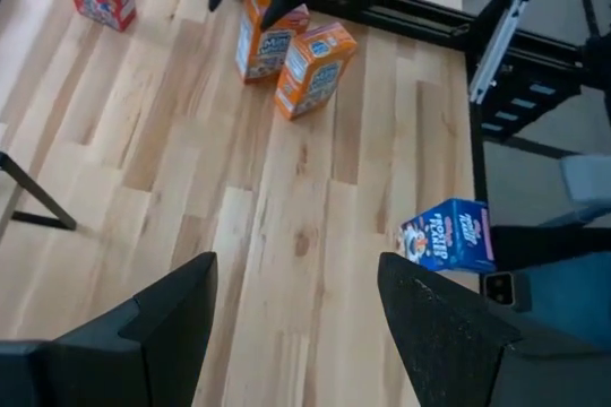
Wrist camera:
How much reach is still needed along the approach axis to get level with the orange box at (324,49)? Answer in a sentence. Measured along the approach axis, the fingertips are short of the orange box at (324,49) by 368mm.
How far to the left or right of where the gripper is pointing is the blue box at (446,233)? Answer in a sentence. For the fingers to line up with the blue box at (446,233), the hand should shift 178mm right.
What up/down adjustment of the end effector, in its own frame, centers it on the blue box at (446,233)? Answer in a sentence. The gripper's vertical error to the blue box at (446,233), expressed in its own frame, is 104mm down.
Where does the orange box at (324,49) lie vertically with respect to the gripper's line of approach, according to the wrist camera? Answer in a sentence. In the eye-in-hand camera, the up/down gap between the gripper's aim and the orange box at (324,49) is 83mm up.
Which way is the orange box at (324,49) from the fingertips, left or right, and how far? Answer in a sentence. The left-right offset of the orange box at (324,49) with respect to the end effector is 52mm right.
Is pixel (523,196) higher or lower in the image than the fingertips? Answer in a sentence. In the image, pixel (523,196) appears higher than the fingertips.
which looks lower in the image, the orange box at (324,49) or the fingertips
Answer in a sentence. In the image, the fingertips appear lower than the orange box at (324,49).
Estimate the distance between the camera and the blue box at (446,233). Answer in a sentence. The camera's distance to the blue box at (446,233) comes out to 389mm.
